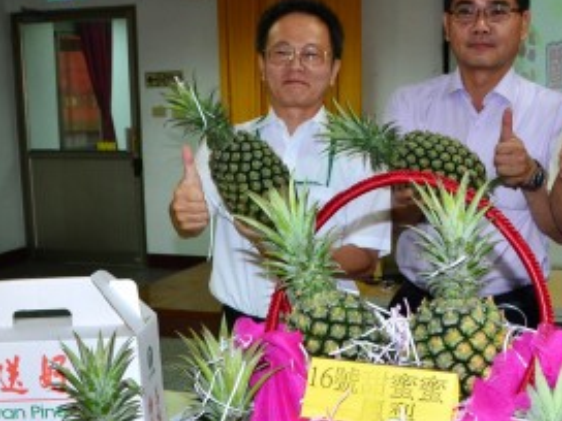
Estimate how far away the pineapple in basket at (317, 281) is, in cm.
125.6
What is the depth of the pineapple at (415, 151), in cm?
201.4
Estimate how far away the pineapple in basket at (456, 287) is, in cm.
122.4
